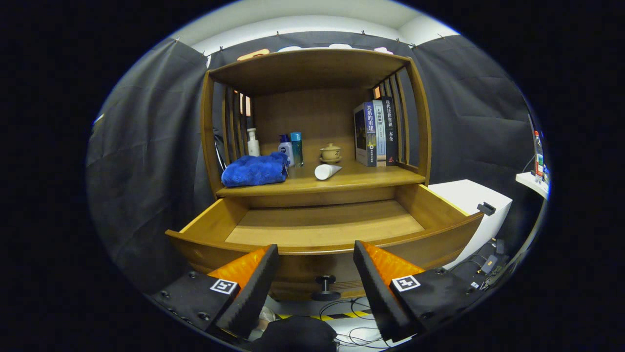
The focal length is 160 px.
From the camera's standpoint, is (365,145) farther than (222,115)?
Yes

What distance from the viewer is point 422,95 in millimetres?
287

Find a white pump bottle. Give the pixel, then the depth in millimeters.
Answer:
(252, 143), 563 millimeters

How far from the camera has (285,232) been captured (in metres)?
0.393

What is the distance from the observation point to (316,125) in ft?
2.146

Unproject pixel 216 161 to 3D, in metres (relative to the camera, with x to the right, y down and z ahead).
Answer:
(-0.266, -0.064, 0.359)

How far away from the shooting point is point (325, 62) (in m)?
0.331

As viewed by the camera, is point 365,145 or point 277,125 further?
point 277,125

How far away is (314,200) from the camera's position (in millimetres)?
513

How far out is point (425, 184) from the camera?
0.361 metres

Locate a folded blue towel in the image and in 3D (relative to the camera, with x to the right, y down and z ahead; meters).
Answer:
(255,170), at (-0.159, -0.035, 0.388)

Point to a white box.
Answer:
(471, 200)

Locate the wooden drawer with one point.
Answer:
(322,244)

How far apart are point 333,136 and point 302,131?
0.454 ft

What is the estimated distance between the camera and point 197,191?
3.111 ft

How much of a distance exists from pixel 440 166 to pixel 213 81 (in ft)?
5.719

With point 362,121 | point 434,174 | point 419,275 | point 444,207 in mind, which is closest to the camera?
point 419,275

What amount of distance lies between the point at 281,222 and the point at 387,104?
557 mm

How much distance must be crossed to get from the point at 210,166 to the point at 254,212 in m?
0.237

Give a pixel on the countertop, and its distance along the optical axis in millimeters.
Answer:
(356, 180), 393 millimeters

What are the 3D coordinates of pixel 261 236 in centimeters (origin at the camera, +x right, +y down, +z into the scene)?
(-14.4, 16.0, 37.6)

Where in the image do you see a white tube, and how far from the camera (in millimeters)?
[327,171], 395 millimeters

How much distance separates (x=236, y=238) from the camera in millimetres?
361
